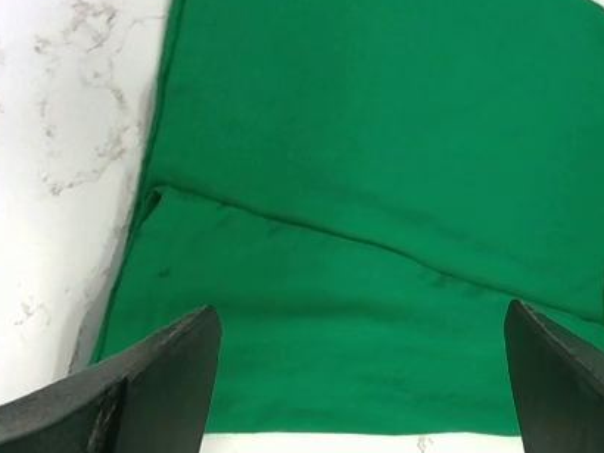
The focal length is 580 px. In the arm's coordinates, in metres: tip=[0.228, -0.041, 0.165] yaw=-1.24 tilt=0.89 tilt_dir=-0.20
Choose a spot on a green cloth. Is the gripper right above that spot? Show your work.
Green cloth: at (411, 138)
Spot straight below the gripper: (195, 245)
Gap right in the picture ≈ 0.130 m
Gap up in the picture ≈ 0.053 m
Picture right, in the arm's axes = (cos(yaw), sin(yaw)) = (cos(-1.24), sin(-1.24)) = (0.325, -0.946)
Picture up, in the arm's axes = (-sin(yaw), cos(yaw)) = (0.946, 0.325)
Move = gap right × picture right + gap up × picture up = 0.130 × (0.325, -0.946) + 0.053 × (0.946, 0.325) = (0.092, -0.106) m
Goal = tip + move = (0.228, -0.041) + (0.092, -0.106) = (0.320, -0.147) m
Length of the move = √(0.092² + (-0.106)²) = 0.140 m
Lined up (within 0.02 m)? 0.140 ≥ 0.02, so no
